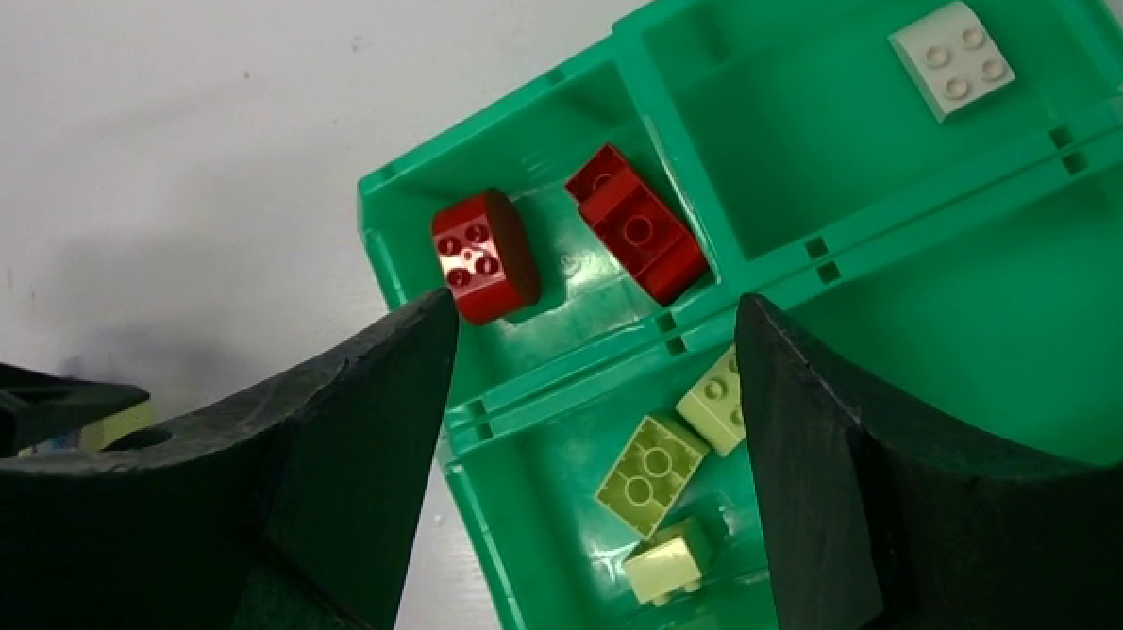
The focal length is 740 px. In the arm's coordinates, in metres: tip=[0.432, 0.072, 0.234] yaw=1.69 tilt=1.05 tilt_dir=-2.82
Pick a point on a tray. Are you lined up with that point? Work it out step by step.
Tray: pixel (1057, 315)
Going straight down, the gripper lands at: (763, 318)
Offset right in the picture ≈ 0.123 m
Offset up in the picture ≈ 0.000 m
Picture right, in the arm's axes = (cos(yaw), sin(yaw)) = (cos(1.69), sin(1.69)) = (-0.119, 0.993)
Picture up, in the arm's axes = (-sin(yaw), cos(yaw)) = (-0.993, -0.119)
Move = offset right × picture right + offset up × picture up = 0.123 × (-0.119, 0.993) + 0.000 × (-0.993, -0.119) = (-0.015, 0.122) m
Target = tip + move = (0.432, 0.072) + (-0.015, 0.122) = (0.417, 0.194) m
Length of the move = √((-0.015)² + 0.122²) = 0.123 m
Lined up (within 0.02 m)? 0.123 ≥ 0.02, so no
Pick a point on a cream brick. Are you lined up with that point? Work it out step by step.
Cream brick: pixel (952, 61)
Going straight down, the gripper lands at: (763, 318)
Offset right in the picture ≈ 0.087 m
Offset up in the picture ≈ 0.107 m
Picture right, in the arm's axes = (cos(yaw), sin(yaw)) = (cos(1.69), sin(1.69)) = (-0.119, 0.993)
Picture up, in the arm's axes = (-sin(yaw), cos(yaw)) = (-0.993, -0.119)
Move = offset right × picture right + offset up × picture up = 0.087 × (-0.119, 0.993) + 0.107 × (-0.993, -0.119) = (-0.117, 0.074) m
Target = tip + move = (0.432, 0.072) + (-0.117, 0.074) = (0.315, 0.146) m
Length of the move = √((-0.117)² + 0.074²) = 0.138 m
Lined up (within 0.02 m)? 0.138 ≥ 0.02, so no
